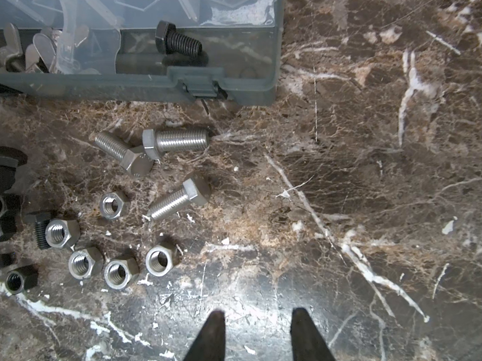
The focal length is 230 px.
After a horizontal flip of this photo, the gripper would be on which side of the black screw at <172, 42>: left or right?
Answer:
left
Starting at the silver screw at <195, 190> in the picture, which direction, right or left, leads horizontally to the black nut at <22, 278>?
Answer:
left
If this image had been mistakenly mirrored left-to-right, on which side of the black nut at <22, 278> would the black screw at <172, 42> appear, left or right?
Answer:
left
